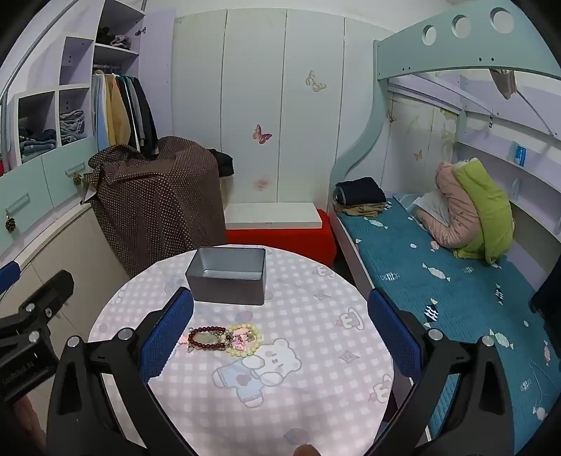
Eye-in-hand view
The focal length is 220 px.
Prompt: Is the small pink charm seen at x=241, y=342 more than 20 cm from where the picture was taken? True or false?
Response: true

Prompt: Distance, the round table seen at x=315, y=403 to the spot at x=391, y=254? Reply in plain English.
Response: My estimate is 91.5 cm.

Prompt: Taking depth into account, what's the distance between the small pink charm seen at x=241, y=342 and the pale oval pendant seen at x=206, y=340? Reply in plain English.
Response: Estimated: 6.1 cm.

Prompt: How far off is the pale oval pendant seen at x=206, y=340 from whoever took this picture? Reply in plain English.
Response: The depth is 31.4 cm.

Prompt: Need depth of the round table seen at x=315, y=403 from the camera. Reply in plain English.
Response: Roughly 22.5 cm.

Prompt: How far are the spot at x=234, y=240 and the spot at x=416, y=194 from each other? Reply in plain English.
Response: Just about 144.6 cm.

